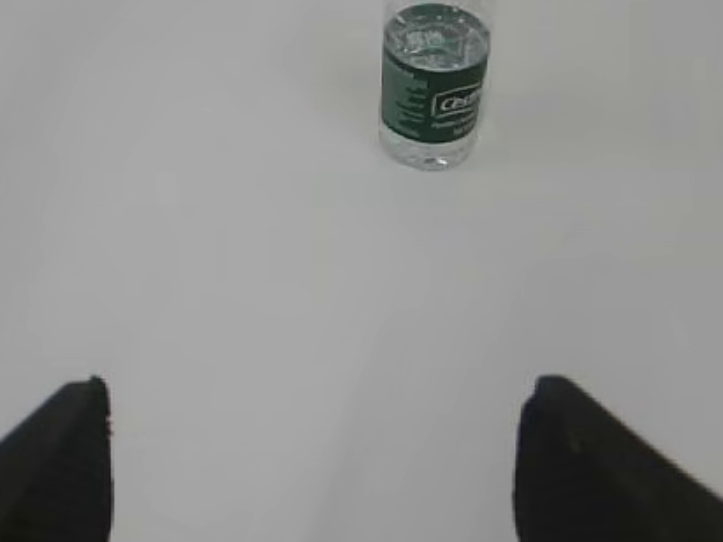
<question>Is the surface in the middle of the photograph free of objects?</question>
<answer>Yes, it is.</answer>
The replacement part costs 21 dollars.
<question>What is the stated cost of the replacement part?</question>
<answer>21 dollars.</answer>
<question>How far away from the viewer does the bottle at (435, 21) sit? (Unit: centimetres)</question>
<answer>44.1 cm</answer>
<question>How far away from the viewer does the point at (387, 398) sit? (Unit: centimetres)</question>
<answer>42.6 cm</answer>
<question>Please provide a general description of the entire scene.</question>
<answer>A clear bottle with a green label stands on a plain white surface near the top of the view, with its upper part out of frame. Two dark gripper fingers extend into the view from the lower left and lower right corners. The rest of the surface appears empty.</answer>
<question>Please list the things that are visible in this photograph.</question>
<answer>A bottle, a white surface and two dark gripper fingers.</answer>
